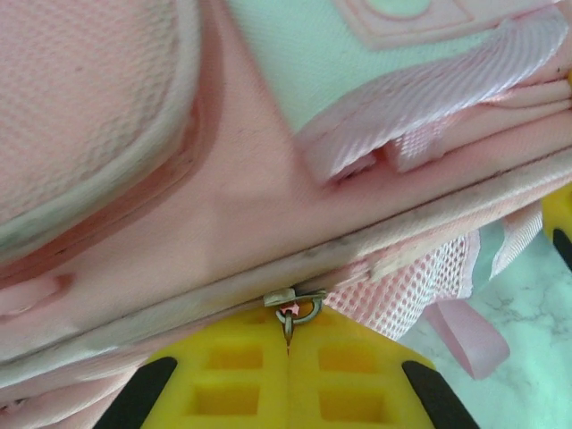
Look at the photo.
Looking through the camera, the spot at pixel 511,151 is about 78 mm away.
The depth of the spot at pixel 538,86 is 79 mm.
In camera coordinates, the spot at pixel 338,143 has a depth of 70 mm.
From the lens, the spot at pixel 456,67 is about 69 mm away.
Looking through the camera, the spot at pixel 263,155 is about 79 mm away.
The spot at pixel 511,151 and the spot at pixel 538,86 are 17 mm apart.
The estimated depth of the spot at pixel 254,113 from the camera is 80 mm.
